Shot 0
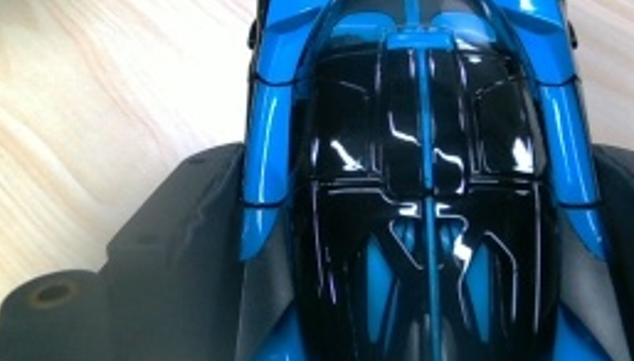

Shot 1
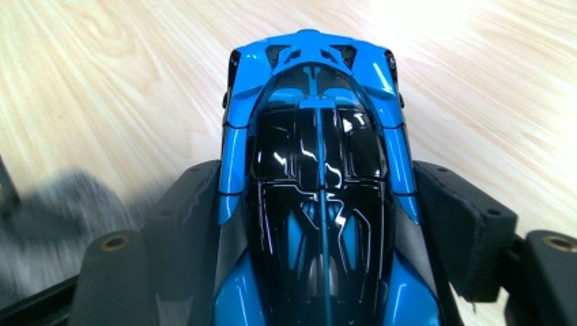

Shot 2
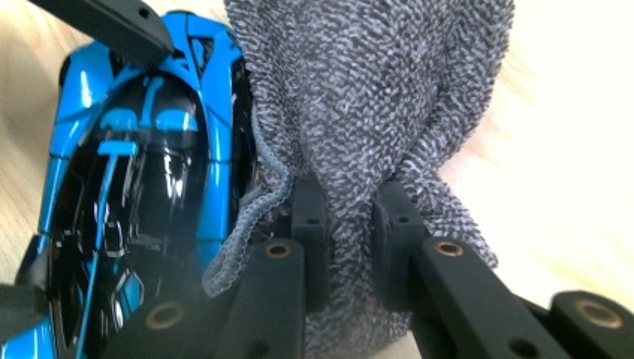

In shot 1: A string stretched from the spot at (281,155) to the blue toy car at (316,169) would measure 10 millimeters.
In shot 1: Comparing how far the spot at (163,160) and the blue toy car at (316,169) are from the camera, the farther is the spot at (163,160).
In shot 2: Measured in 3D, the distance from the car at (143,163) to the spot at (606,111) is 166 millimeters.
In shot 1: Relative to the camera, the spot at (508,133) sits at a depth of 200 millimeters.
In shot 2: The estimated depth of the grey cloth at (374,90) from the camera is 74 millimeters.
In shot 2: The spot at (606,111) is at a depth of 124 millimeters.
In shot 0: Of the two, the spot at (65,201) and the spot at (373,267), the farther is the spot at (65,201).
